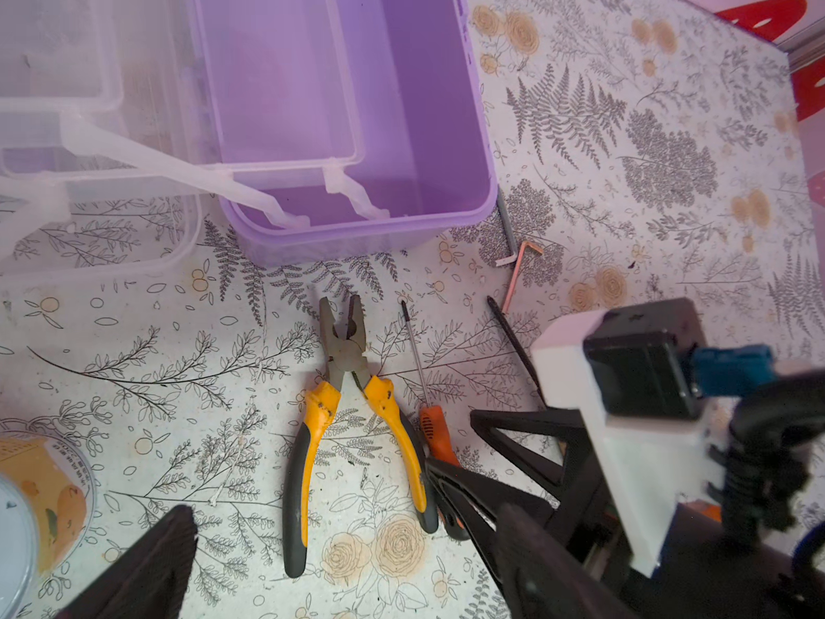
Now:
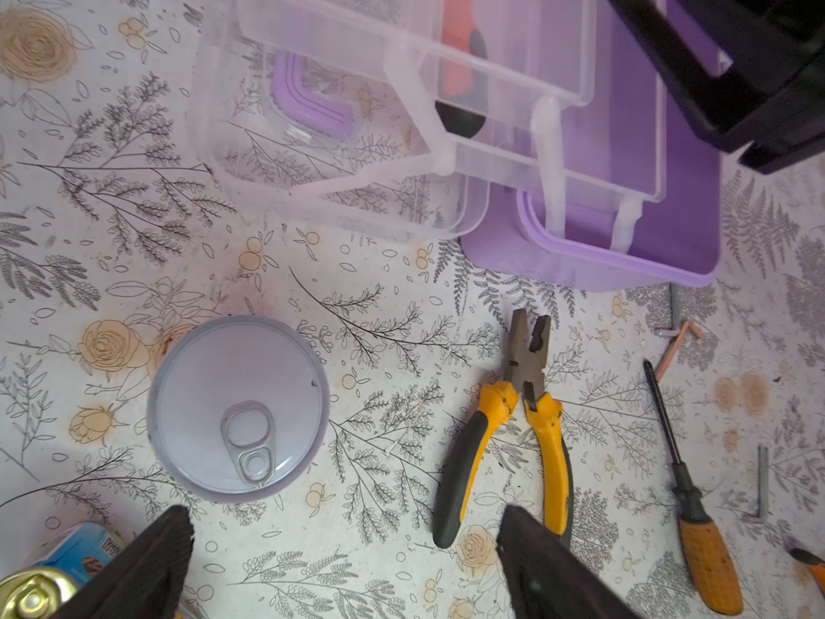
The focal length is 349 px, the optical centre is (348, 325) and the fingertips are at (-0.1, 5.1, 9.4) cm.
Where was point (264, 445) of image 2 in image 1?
out of view
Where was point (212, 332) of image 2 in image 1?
out of view
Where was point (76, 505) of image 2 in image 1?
out of view
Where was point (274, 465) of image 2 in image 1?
out of view
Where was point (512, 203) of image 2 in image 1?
[222, 207]
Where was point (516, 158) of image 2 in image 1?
[137, 175]
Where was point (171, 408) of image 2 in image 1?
out of view
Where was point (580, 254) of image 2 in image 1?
[327, 237]
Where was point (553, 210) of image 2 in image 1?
[254, 206]
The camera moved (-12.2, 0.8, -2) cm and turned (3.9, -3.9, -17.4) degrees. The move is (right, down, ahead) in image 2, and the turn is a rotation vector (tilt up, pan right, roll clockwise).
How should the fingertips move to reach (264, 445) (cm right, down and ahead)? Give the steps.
In image 1: out of view, so can't triangulate
Depth: about 15.2 cm
Right of the camera: about -3.6 cm
Down from the camera: about 4.9 cm
From the fingertips = (right, down, depth) - fingertips = (-3.6, 4.9, 15.2) - (-0.1, 5.1, 9.4) = (-3.5, -0.2, 5.8) cm
Is that point where the fingertips would close? no
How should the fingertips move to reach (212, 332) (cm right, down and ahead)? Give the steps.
In image 1: out of view, so can't triangulate
Depth: about 15.0 cm
Right of the camera = (x - centre x) * depth / focal length = (212 - 348) * 15.0 / 349 = -5.8 cm
Down from the camera = (y - centre y) * depth / focal length = (332 - 325) * 15.0 / 349 = 0.3 cm
From the fingertips = (right, down, depth) - fingertips = (-5.8, 0.3, 15.0) - (-0.1, 5.1, 9.4) = (-5.7, -4.8, 5.6) cm
Is that point where the fingertips would close? no
